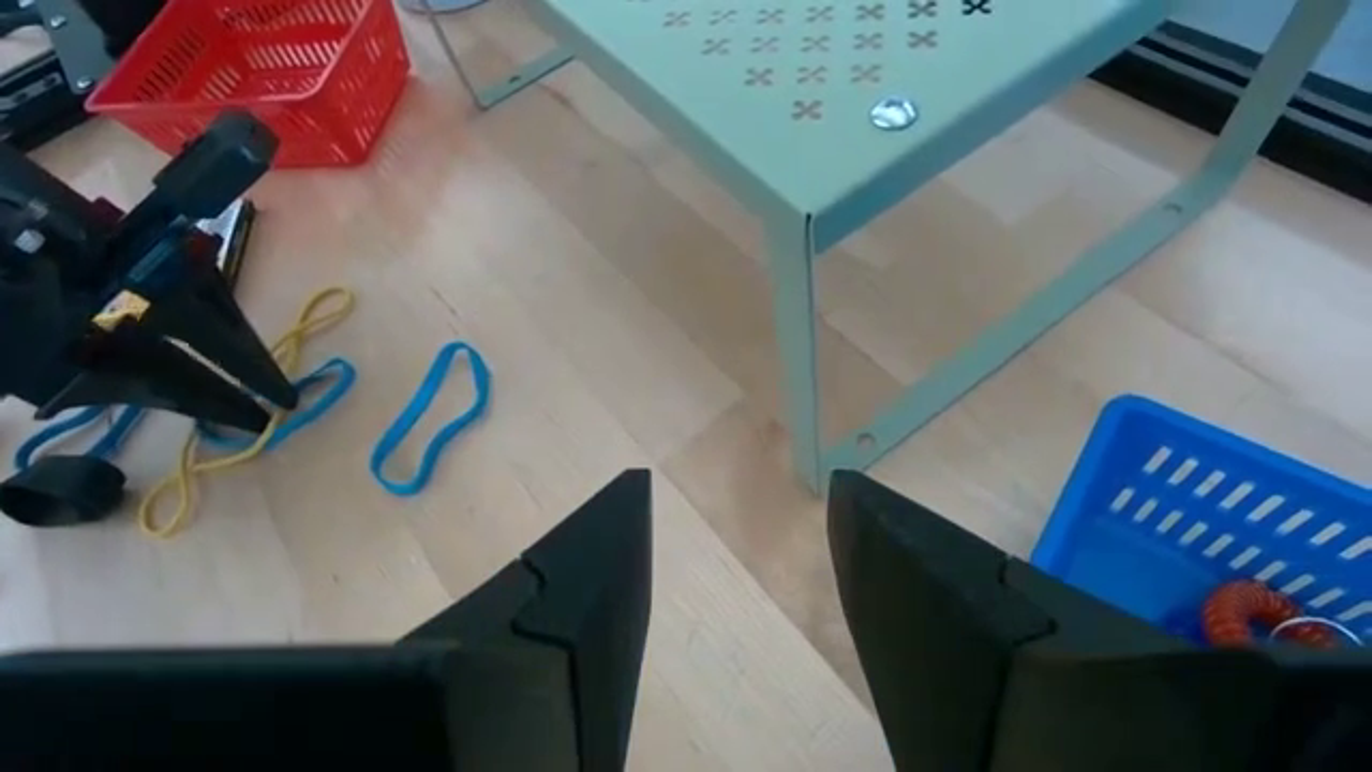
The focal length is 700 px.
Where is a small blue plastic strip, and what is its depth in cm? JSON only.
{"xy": [416, 408], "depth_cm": 30.6}
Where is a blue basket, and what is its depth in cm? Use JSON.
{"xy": [1188, 513], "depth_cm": 20.9}
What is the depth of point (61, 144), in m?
0.473
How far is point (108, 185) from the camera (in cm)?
43.9
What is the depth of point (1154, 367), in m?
0.259
